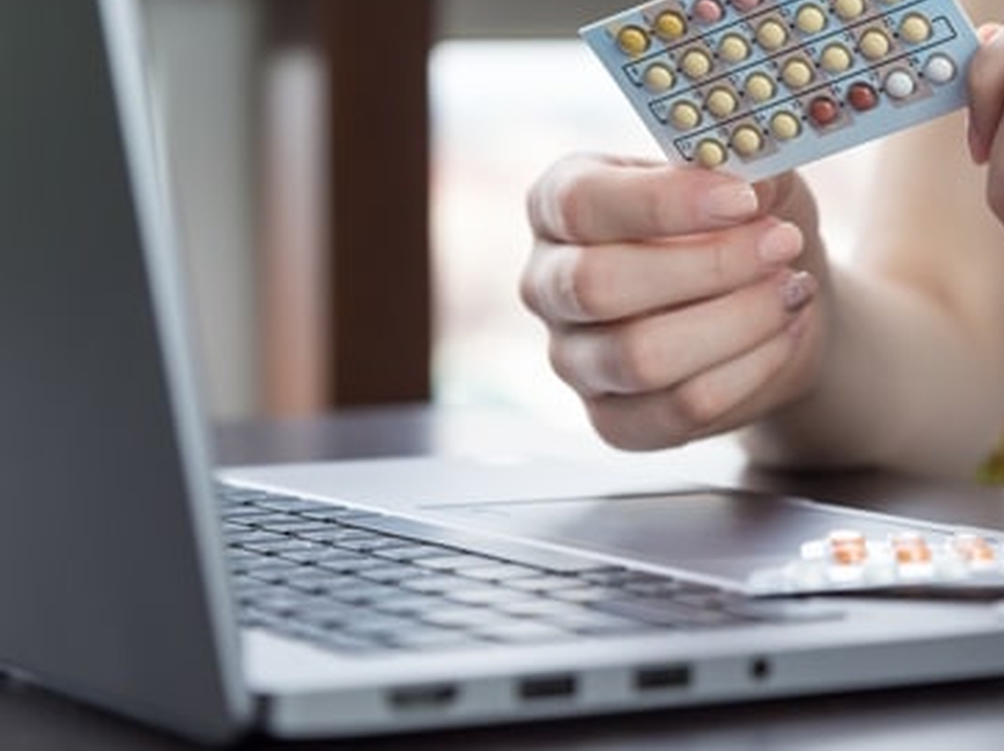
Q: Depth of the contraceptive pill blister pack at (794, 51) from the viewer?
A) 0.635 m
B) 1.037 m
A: B
